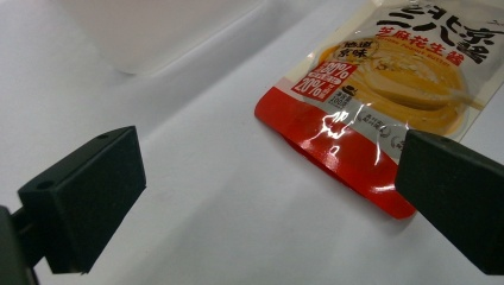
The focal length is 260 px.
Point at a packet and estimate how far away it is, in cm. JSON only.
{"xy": [403, 73], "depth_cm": 12.9}
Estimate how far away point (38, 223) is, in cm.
5.6
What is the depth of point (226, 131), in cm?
14.6
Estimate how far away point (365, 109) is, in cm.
12.3
